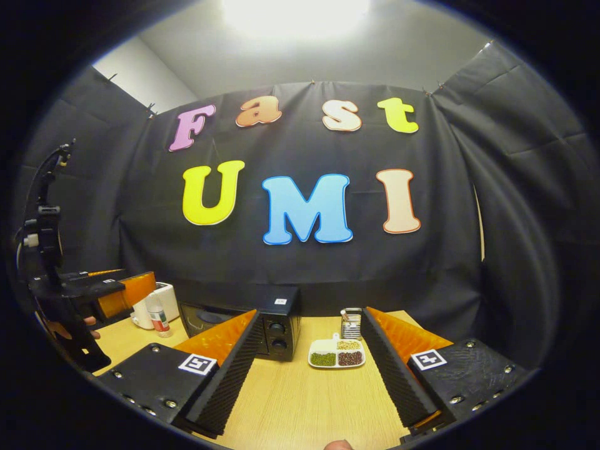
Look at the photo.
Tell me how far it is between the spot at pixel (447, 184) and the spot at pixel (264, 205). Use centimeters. 83 cm
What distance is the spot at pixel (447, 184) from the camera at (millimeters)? 720 mm
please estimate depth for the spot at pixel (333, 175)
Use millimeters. 788 mm
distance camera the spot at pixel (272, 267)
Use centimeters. 78 cm
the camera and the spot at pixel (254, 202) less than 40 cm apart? Nope
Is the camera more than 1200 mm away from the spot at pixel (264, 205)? Nope
